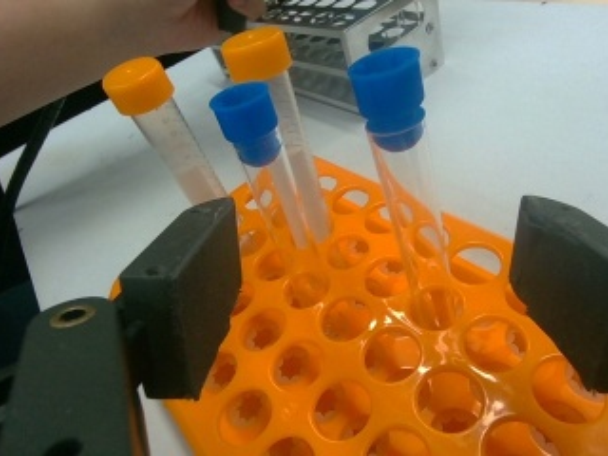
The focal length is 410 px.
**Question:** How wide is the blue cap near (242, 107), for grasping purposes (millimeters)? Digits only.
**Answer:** 14

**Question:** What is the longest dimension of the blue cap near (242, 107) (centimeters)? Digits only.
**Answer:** 2.3

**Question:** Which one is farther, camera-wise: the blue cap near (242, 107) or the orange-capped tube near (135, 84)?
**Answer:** orange-capped tube

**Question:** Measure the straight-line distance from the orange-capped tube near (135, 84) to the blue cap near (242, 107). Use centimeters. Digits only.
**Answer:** 5.6

